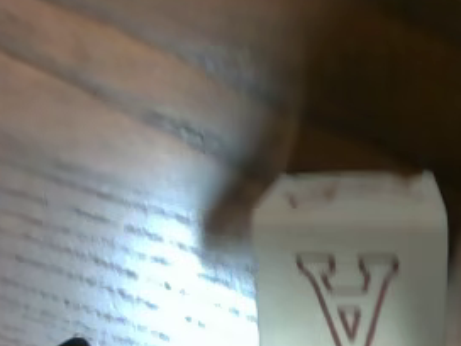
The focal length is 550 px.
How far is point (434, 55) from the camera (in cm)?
10.5
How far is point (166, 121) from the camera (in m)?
0.116
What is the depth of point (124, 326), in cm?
13.0
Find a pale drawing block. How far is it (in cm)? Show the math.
Pixel: (349, 228)
Edges: (256, 281), (446, 281)
Size in pixels = 446 − 256 = 190 px
Physical size ≈ 3.0 cm
Distance = focal length × physical size / size in pixels = 550 × 3.0 / 190 = 8.7 cm
